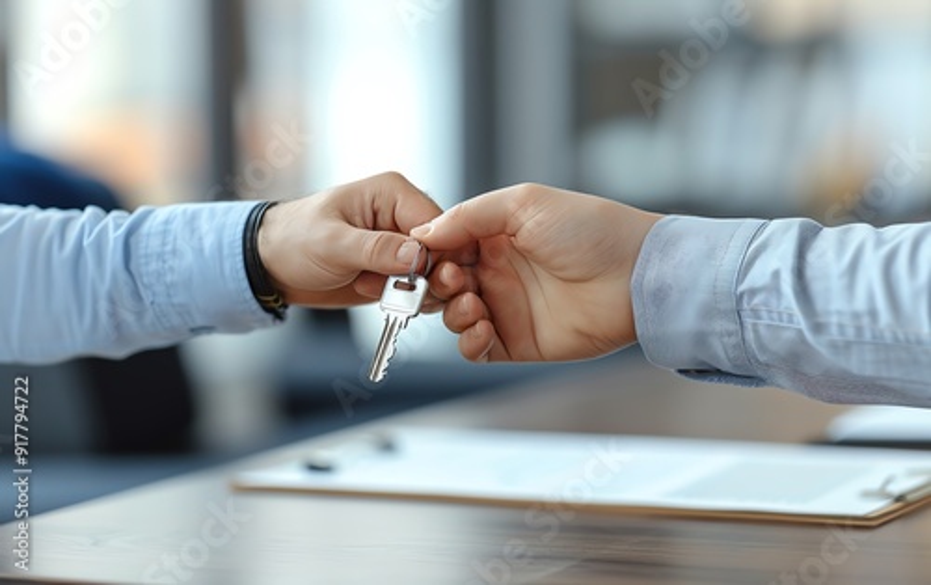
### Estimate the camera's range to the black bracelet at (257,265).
Approximately 55.0 inches.

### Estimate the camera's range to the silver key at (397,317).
Approximately 50.6 inches.

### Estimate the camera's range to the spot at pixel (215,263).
Approximately 55.3 inches.

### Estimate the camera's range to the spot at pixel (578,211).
Approximately 51.0 inches.

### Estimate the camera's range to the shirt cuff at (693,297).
Approximately 49.6 inches.

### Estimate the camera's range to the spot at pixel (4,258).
Approximately 56.7 inches.

